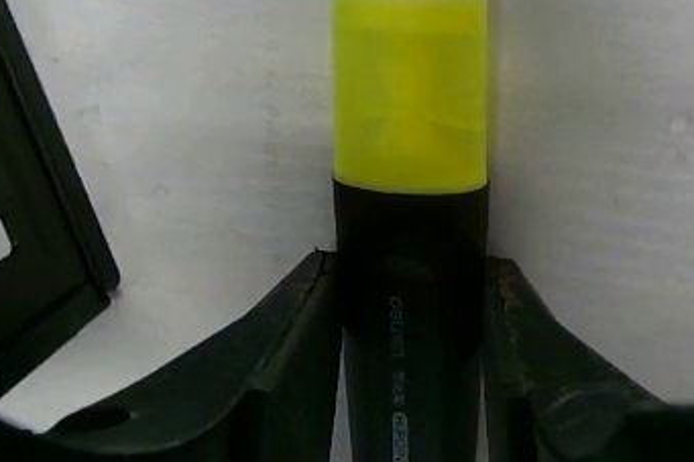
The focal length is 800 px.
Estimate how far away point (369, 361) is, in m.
0.144
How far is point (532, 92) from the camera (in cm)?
14.2
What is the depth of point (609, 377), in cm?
8.8
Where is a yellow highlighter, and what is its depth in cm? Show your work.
Pixel: (414, 96)
Endpoints: (338, 260), (483, 260)
Apparent size = 483 - 338 = 145 px
Real size ~ 2.5 cm
Depth = focal length * real size / apparent size = 800 * 2.5 / 145 = 13.8 cm
